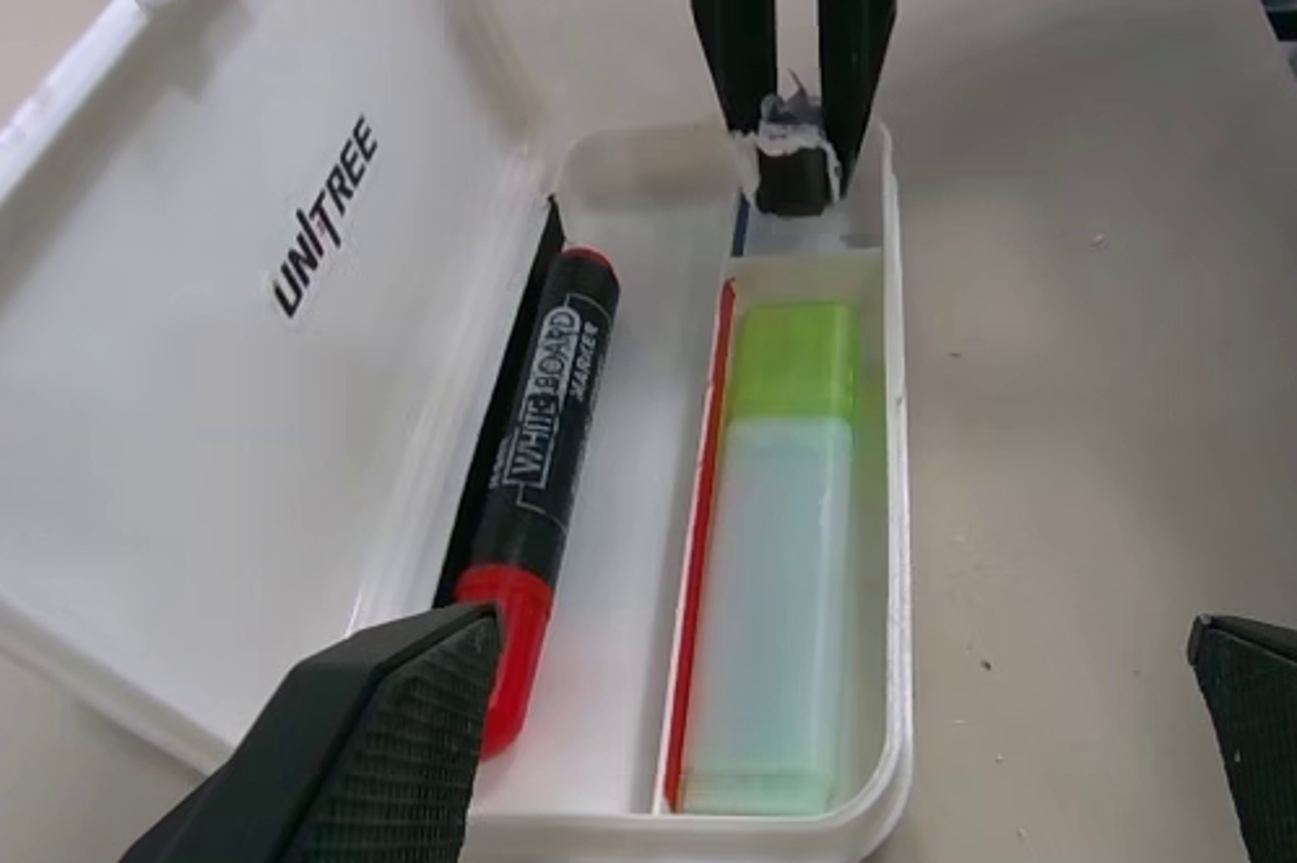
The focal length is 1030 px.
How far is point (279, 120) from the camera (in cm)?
16.3
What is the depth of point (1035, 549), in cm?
19.1
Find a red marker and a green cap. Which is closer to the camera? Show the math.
Red marker: at (531, 487), depth ≈ 19.1 cm
Green cap: at (796, 347), depth ≈ 21.1 cm
Compare the depths: 19.1 < 21.1
Closer: red marker
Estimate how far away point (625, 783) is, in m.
0.17
